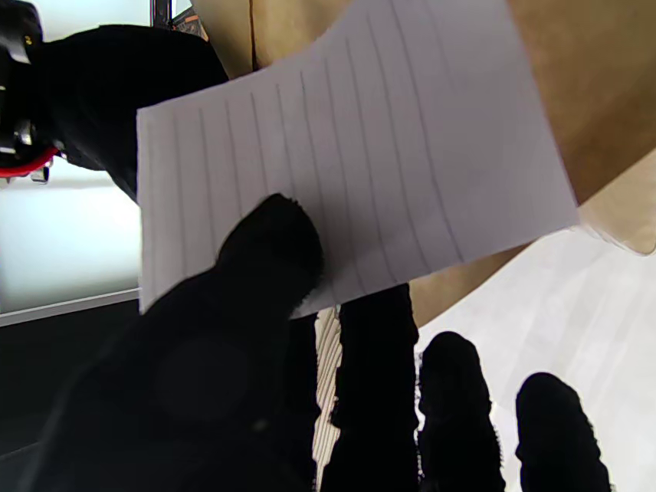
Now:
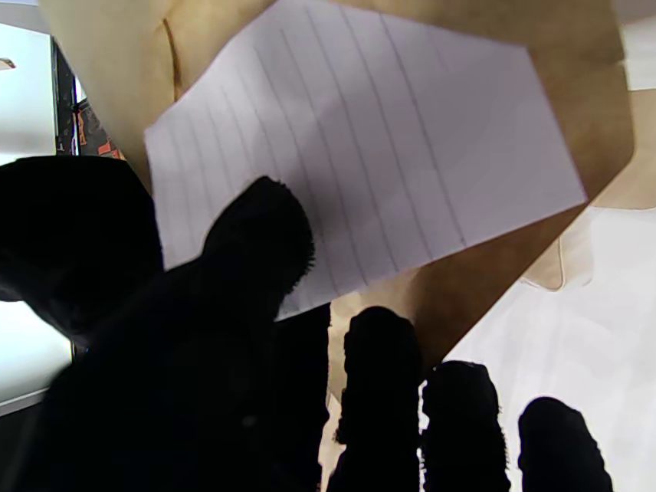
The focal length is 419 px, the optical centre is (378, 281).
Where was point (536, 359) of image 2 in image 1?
[608, 326]
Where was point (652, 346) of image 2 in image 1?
out of view
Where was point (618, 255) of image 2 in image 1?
out of view
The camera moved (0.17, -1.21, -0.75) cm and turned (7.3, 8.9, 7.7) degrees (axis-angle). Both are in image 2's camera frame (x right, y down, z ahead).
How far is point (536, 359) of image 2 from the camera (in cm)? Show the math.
Match in image 1: (608, 326)
Lens distortion: small
Corrected for the turn = (608, 326) rotated by (-7.3, -8.9, -7.7) degrees = (540, 350)
Disparity in y = 350 − 359 = -9 px, too small to triangulate
Depth ≈ 48.3 cm
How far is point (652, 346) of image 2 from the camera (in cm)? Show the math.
Match in image 1: out of view, so can't triangulate
Depth ≈ 40.8 cm
